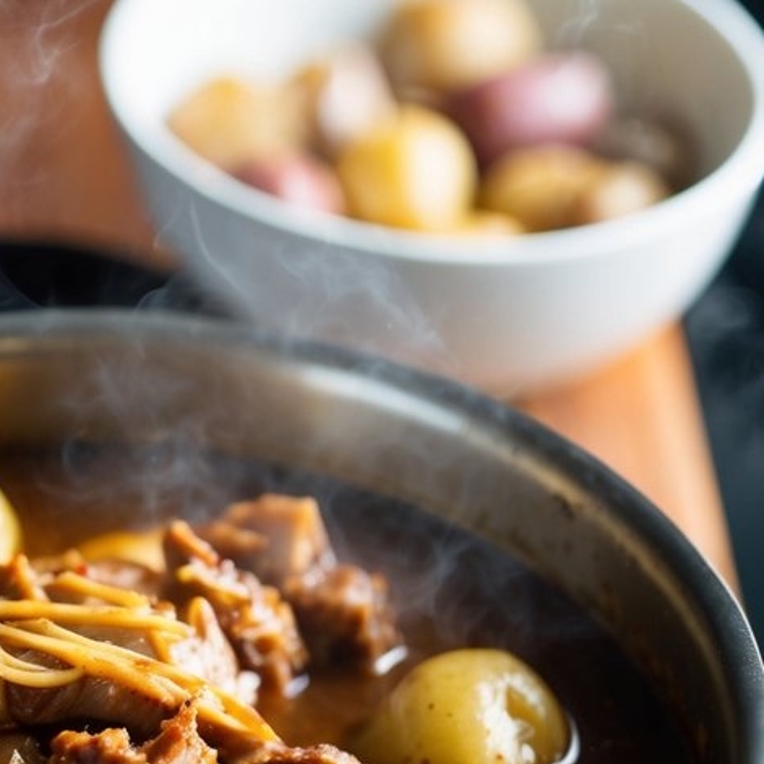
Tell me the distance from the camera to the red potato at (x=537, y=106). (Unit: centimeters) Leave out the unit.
91.2
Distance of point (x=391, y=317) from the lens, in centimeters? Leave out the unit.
85.1
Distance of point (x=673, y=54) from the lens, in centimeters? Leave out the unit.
92.6
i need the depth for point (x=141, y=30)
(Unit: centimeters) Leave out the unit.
92.9
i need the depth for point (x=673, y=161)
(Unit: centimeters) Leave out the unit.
91.1
